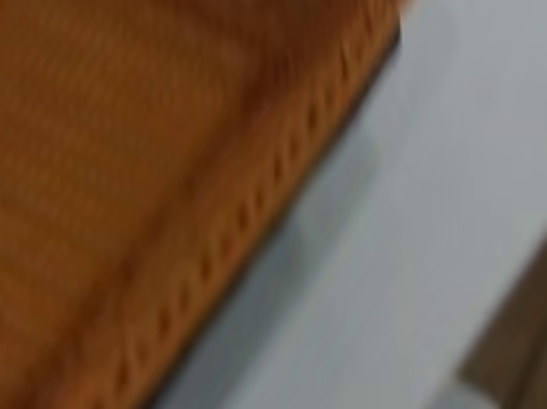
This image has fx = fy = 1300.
### Estimate depth: the surface at column 294, row 375. Report lengths in cm. A rough figure will do. Use a full sentence.
In this image, the depth of the surface at column 294, row 375 is roughly 55 centimetres.

### Could you work out the distance between the surface at column 160, row 228 and the surface at column 56, row 64 in cm? A rough figure will do. Use a full sentence.
The direct distance between the surface at column 160, row 228 and the surface at column 56, row 64 works out to 10 centimetres.

### Taking the surface at column 160, row 228 as the closer one, how much farther is the surface at column 490, row 92 in cm? A rough figure will do. Use a full sentence.
Subtracting the depth of the surface at column 160, row 228 from that of the surface at column 490, row 92 gives 12 centimetres.

### How far away from the viewer does the surface at column 24, row 295 sit in cm? A rough figure will do. Use a full sentence.
The surface at column 24, row 295 is at a depth of 50 centimetres.

### dist the surface at column 509, row 62 to the surface at column 367, row 209 in cm? A rough figure will do. Use a full sentence.
The surface at column 509, row 62 and the surface at column 367, row 209 are 11 centimetres apart.

### Checking: how far is the surface at column 509, row 62 from my camera right now in cm? A rough figure will do. Use a full sentence.
From where the picture was taken, the surface at column 509, row 62 is about 65 centimetres away.

### Next, the distance between the surface at column 24, row 295 and the surface at column 490, row 92. Report lengths in cm. A rough figure will do. Use a full sentence.
The distance from the surface at column 24, row 295 to the surface at column 490, row 92 is 26 centimetres.

